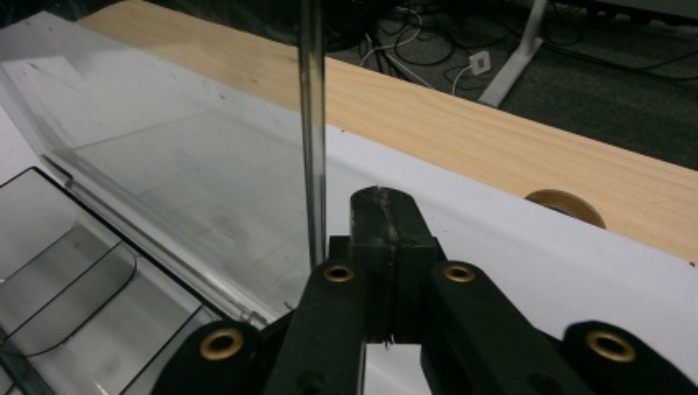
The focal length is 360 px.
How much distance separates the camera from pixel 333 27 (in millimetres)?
1411

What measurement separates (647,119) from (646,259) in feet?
4.291

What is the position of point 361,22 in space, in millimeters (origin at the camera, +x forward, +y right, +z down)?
(1488, 58, -735)

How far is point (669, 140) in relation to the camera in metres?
1.089

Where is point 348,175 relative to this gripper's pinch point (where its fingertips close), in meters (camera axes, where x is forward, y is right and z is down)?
(0.111, -0.009, -0.022)

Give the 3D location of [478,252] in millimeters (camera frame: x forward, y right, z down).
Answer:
(184, 67, 28)

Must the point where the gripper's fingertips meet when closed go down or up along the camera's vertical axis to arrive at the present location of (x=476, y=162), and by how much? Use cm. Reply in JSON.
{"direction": "up", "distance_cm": 3.4}

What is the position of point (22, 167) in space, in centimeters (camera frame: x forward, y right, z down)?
(24.6, -22.5, -2.2)

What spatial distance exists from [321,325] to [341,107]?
257 millimetres

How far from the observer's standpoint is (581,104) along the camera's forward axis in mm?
1210

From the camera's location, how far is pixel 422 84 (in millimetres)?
1323

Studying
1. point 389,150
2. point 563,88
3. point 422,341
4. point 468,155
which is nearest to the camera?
point 422,341

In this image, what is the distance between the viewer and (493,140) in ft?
0.865

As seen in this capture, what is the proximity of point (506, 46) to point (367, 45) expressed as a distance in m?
0.561

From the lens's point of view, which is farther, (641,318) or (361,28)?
(361,28)

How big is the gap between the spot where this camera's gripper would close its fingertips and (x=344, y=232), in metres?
0.085

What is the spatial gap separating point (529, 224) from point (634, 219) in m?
0.081

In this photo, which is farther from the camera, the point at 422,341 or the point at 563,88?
the point at 563,88

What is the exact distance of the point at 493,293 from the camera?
6.6cm

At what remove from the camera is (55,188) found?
0.619 ft

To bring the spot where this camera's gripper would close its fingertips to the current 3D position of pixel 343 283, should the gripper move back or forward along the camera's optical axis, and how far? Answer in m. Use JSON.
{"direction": "back", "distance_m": 0.044}

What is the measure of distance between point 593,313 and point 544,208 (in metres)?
0.059

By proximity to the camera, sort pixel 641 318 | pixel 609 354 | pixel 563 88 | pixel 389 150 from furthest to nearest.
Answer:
pixel 563 88 → pixel 389 150 → pixel 641 318 → pixel 609 354

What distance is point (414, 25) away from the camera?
1577 millimetres

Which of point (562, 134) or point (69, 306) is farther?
point (562, 134)

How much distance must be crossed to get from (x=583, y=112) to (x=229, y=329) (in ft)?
4.650

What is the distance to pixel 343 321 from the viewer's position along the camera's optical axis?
5.9 cm
